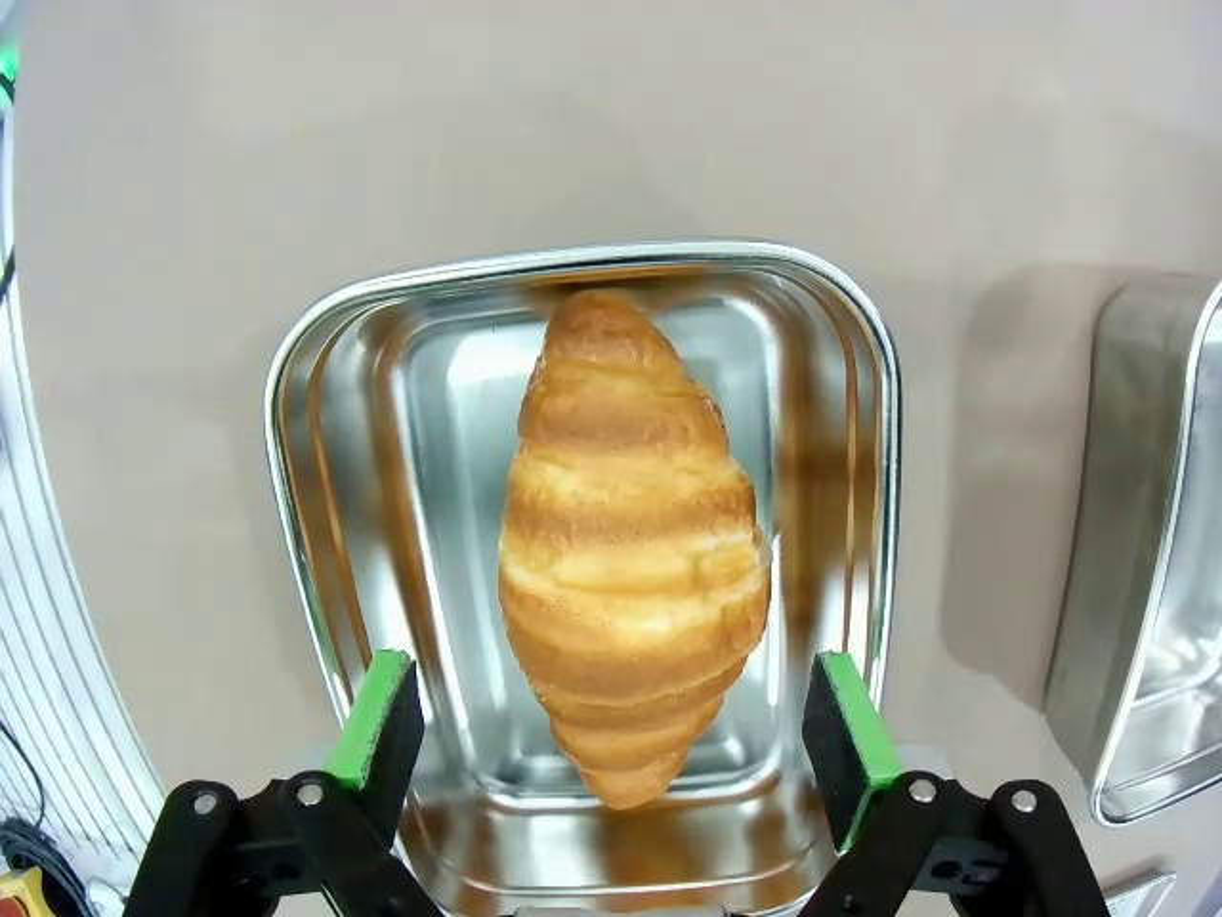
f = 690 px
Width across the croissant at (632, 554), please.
0.063 m
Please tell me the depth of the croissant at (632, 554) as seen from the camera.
0.148 m
